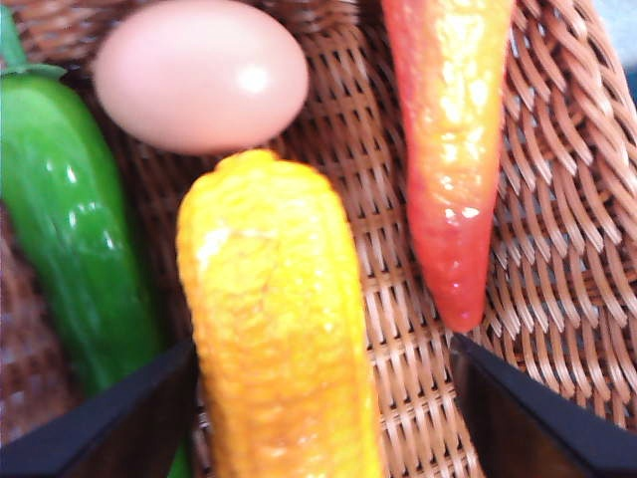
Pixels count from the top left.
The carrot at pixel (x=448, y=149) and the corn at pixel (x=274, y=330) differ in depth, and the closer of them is the corn.
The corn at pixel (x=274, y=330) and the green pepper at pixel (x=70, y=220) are 6.5 centimeters apart.
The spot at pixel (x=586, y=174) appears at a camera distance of 12.6 centimeters.
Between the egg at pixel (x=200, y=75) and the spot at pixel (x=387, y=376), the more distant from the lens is the spot at pixel (x=387, y=376).
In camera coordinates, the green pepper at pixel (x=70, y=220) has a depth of 12.3 centimeters.
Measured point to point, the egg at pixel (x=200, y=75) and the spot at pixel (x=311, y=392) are 8.9 centimeters apart.
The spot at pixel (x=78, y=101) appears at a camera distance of 12.8 centimeters.
